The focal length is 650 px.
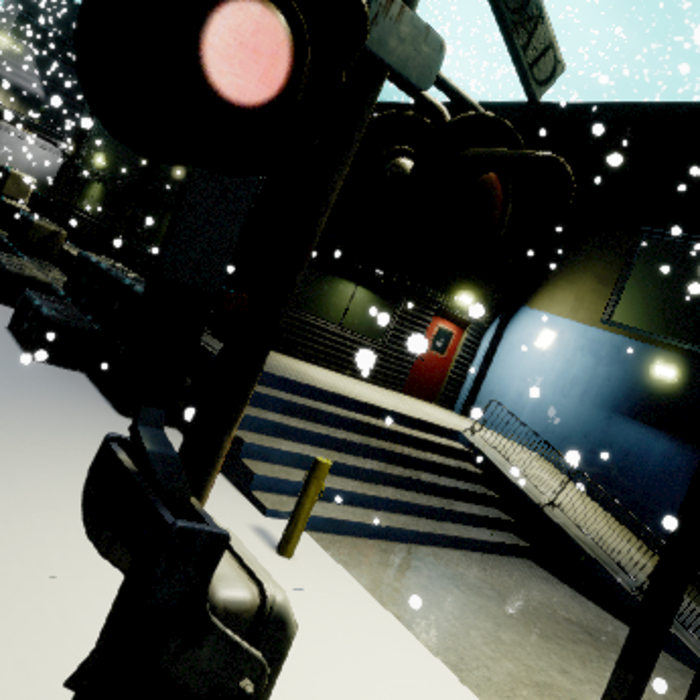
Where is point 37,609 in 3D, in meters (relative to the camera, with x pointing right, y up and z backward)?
(-2.25, -1.84, -4.76)

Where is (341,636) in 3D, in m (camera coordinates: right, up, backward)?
(-0.09, -2.67, -6.47)

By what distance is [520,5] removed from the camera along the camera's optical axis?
8.79 feet

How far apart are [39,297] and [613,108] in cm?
1468

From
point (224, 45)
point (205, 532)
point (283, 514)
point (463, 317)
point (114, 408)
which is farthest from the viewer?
point (463, 317)

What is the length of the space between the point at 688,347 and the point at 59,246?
1615 centimetres

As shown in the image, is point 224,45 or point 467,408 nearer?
point 224,45

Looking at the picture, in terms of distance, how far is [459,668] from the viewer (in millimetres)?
7236

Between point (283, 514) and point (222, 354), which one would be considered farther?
point (283, 514)

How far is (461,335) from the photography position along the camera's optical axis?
59.5 feet

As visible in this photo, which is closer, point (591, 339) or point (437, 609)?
point (437, 609)

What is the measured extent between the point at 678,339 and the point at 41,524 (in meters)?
14.2

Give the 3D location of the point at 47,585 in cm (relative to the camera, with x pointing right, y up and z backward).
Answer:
(-234, -179, -511)

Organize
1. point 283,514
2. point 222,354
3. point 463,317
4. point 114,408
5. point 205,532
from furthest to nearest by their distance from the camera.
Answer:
point 463,317 > point 114,408 > point 283,514 > point 222,354 > point 205,532

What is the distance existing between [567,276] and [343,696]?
47.3 feet

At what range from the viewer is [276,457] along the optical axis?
9701 mm

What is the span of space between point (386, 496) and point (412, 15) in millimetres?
9173

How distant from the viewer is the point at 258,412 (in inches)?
400

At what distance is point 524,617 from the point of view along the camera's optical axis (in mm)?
9643

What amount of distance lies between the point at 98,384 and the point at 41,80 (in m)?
39.8

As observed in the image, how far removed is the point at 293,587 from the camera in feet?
22.9

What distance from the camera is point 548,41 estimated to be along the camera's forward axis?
112 inches

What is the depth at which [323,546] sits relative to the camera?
8.83m
